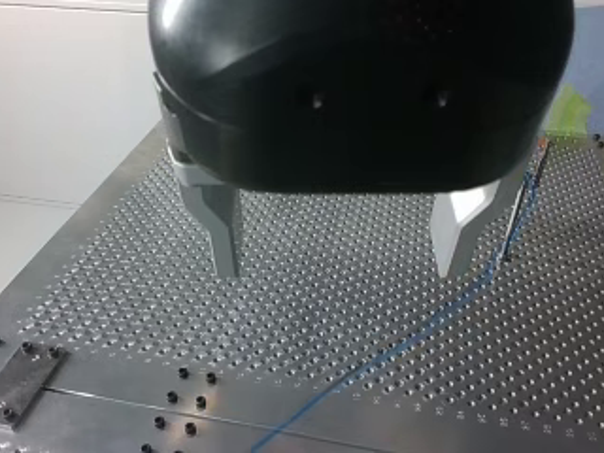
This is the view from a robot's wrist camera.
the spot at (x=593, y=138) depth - 1.029 m.
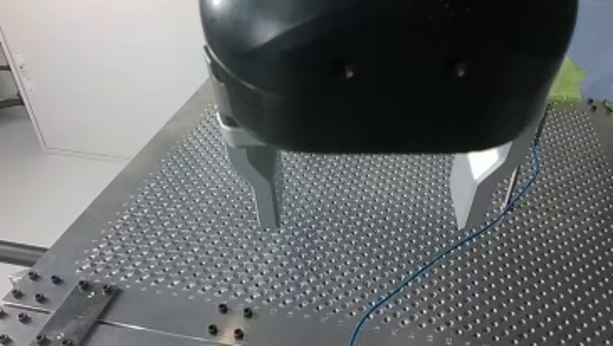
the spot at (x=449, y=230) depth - 0.696 m.
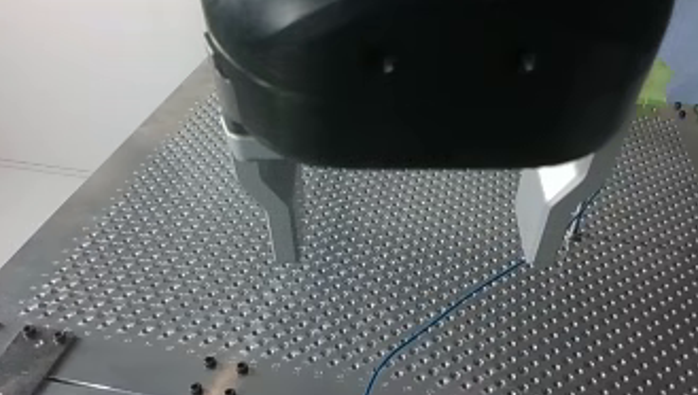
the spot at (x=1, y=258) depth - 1.732 m.
